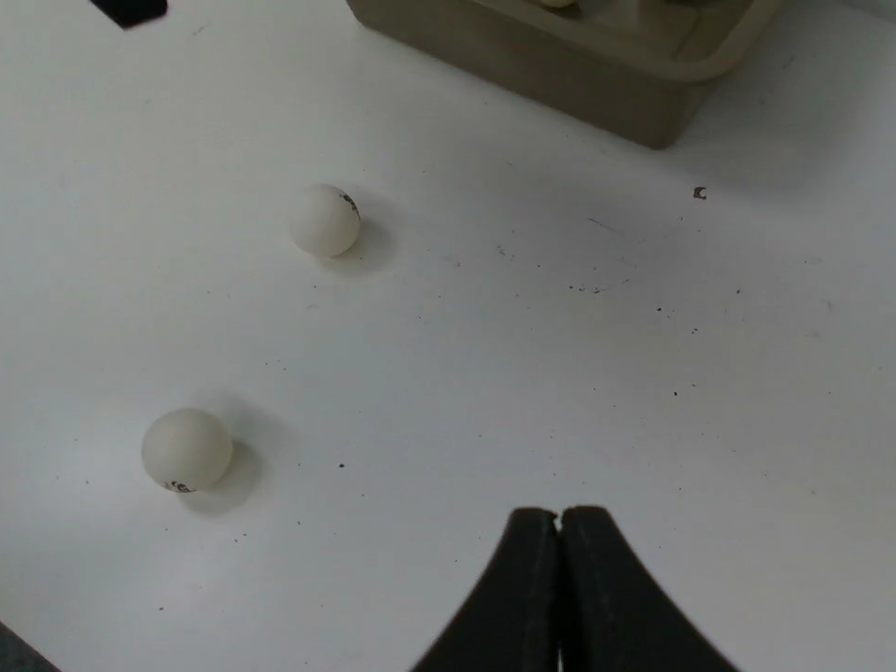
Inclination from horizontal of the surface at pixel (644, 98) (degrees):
77 deg
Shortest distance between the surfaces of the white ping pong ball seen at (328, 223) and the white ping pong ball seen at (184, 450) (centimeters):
11.1 centimeters
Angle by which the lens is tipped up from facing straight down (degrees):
30 deg
